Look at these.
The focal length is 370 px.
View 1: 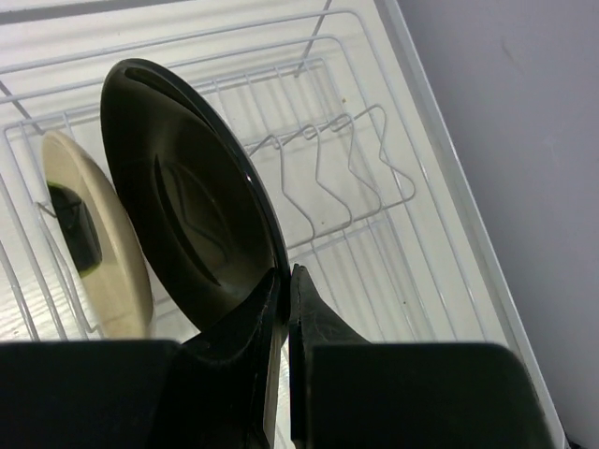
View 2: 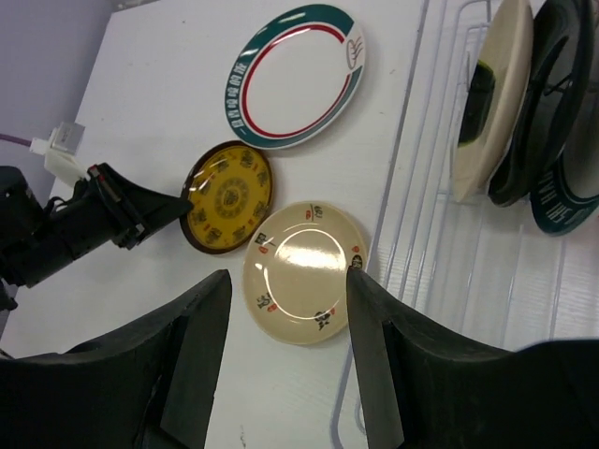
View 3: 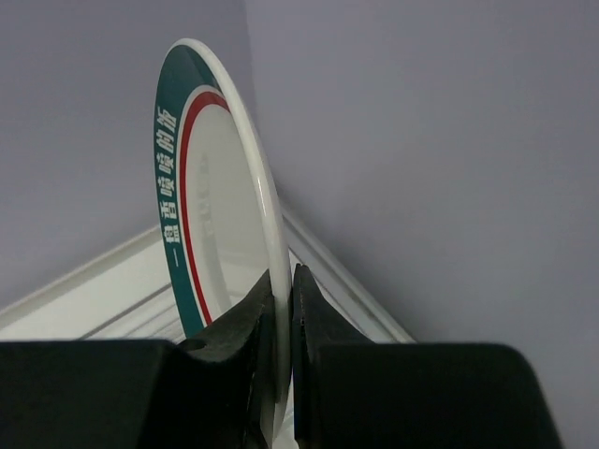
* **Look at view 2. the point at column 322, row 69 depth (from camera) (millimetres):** 453
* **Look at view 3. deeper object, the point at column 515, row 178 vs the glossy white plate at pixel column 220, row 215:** point at column 515, row 178
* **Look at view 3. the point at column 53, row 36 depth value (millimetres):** 355
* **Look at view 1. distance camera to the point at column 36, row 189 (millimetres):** 288
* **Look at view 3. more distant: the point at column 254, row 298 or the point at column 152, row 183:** point at column 152, row 183
